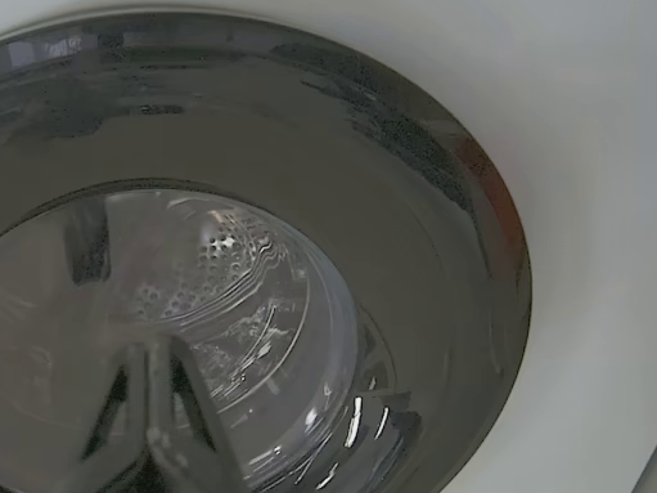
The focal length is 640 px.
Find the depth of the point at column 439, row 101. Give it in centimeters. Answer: 35.8 cm
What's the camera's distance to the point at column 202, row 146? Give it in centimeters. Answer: 29.4 cm
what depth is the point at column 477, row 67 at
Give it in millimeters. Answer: 361 mm
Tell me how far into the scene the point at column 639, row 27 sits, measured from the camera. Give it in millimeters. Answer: 382 mm
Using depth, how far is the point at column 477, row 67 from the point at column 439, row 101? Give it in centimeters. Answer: 2.6 cm
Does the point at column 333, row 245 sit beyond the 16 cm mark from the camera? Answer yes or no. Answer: yes
